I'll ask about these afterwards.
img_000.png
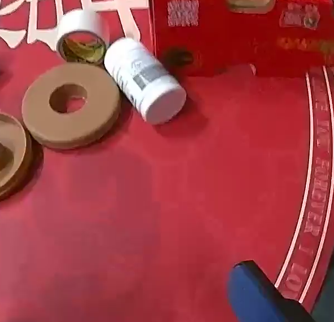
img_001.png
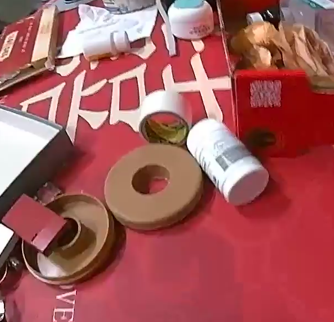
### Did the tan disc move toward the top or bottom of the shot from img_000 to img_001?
Bottom.

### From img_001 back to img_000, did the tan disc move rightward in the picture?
No.

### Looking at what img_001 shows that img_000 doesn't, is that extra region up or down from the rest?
Up.

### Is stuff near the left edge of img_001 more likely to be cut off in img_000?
Yes.

